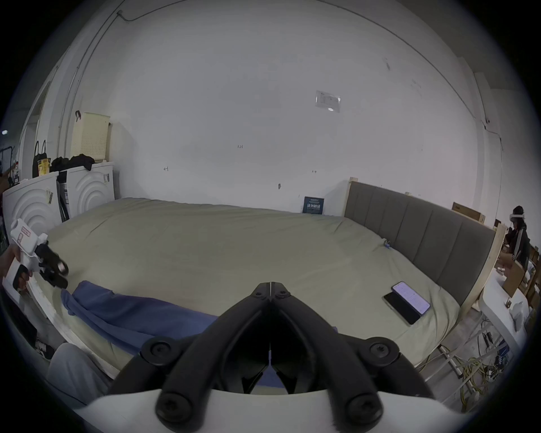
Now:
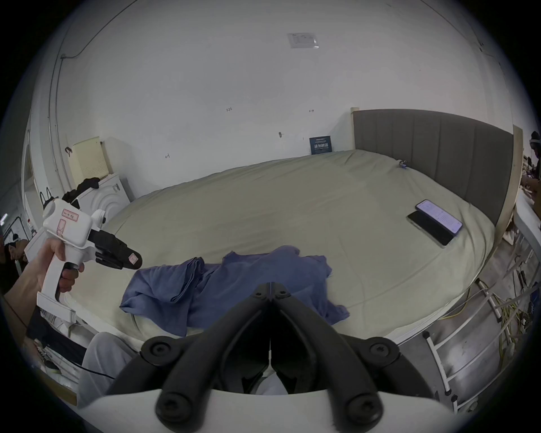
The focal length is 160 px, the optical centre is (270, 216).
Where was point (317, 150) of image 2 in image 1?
[309, 209]
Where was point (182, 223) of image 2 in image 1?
[170, 253]
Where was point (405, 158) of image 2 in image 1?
[389, 238]
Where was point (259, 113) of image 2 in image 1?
[266, 159]
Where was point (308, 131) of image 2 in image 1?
[305, 190]
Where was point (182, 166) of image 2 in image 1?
[177, 184]
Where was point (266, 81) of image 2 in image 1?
[282, 131]
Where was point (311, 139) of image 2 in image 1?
[306, 198]
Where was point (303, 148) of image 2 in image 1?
[297, 205]
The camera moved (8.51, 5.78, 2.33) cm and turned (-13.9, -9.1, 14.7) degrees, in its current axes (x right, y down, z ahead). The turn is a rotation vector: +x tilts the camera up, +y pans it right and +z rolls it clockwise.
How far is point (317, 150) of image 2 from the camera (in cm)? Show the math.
Same point in image 1: (309, 209)
Lens distortion: too large to triangulate
Depth by eye ≈ 117.9 cm
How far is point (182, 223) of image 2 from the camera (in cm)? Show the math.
Same point in image 1: (170, 253)
Lens distortion: too large to triangulate
Depth by eye ≈ 54.0 cm
